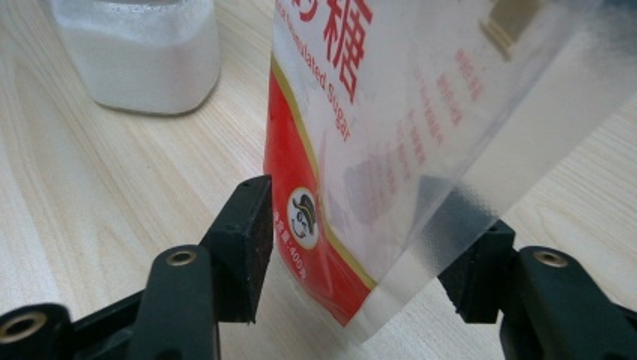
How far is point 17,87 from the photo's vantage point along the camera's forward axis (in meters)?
0.20

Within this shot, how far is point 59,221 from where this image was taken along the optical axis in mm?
148

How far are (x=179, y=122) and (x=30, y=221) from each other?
8.6cm

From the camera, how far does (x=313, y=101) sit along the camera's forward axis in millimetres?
78

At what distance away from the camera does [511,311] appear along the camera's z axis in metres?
0.07

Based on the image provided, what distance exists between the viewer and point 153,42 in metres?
0.16

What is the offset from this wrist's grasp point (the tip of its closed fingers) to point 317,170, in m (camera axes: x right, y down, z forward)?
(-0.009, -0.009, -0.013)

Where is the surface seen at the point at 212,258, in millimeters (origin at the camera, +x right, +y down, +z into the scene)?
(-23, 17, 71)

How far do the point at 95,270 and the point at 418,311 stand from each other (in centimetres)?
13.9

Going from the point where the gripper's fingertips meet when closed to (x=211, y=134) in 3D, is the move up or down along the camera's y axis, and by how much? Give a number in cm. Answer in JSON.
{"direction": "up", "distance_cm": 3.3}

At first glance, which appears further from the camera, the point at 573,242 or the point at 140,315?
the point at 573,242

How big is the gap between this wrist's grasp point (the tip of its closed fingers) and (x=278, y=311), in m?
0.06

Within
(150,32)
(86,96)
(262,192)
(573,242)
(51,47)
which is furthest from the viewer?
(51,47)

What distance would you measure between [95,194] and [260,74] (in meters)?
0.13

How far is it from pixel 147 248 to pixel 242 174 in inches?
2.29

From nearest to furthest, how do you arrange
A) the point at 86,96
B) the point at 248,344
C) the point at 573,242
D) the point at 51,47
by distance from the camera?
the point at 248,344
the point at 573,242
the point at 86,96
the point at 51,47

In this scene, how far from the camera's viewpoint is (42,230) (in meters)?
0.14

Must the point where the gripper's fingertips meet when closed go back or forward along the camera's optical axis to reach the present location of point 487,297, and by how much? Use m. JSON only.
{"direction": "back", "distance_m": 0.038}

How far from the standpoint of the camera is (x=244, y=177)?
0.18m

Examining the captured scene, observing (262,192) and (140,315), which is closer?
(140,315)

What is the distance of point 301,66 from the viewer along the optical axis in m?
0.08

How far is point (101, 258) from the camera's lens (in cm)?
13.9

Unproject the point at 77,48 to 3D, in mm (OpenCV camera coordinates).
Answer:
(-124, -67, 166)

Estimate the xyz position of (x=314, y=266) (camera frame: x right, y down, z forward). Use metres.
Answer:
(-0.001, 0.031, 0.118)

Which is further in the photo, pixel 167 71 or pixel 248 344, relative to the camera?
pixel 167 71

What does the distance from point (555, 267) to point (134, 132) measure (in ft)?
0.66

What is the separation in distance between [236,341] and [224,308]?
6.2 centimetres
